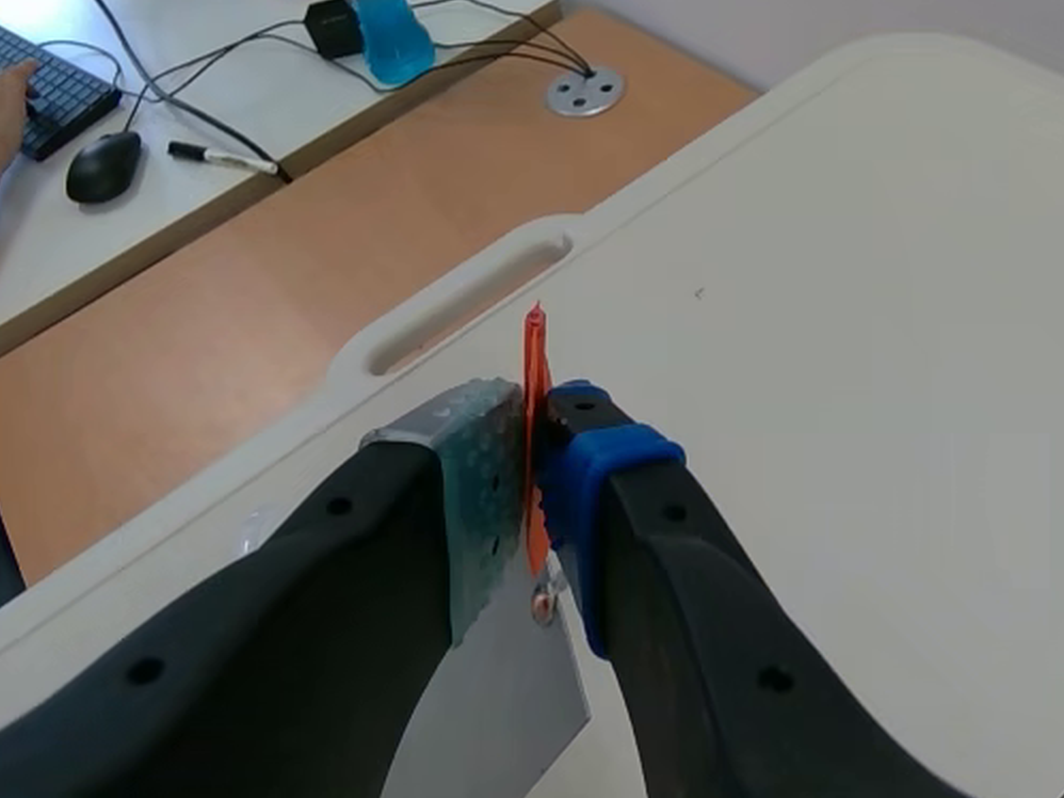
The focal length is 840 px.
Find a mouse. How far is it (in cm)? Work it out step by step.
Position in the image: (103, 165)
Edge pixels: (69, 167), (137, 167)
Size in the image = 137 - 69 = 68 px
Real size ≈ 6.3 cm
Depth = focal length · real size / size in the image = 840 · 6.3 / 68 = 77.8 cm
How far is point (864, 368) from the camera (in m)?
0.308
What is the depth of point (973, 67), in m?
0.394
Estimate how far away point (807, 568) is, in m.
0.268
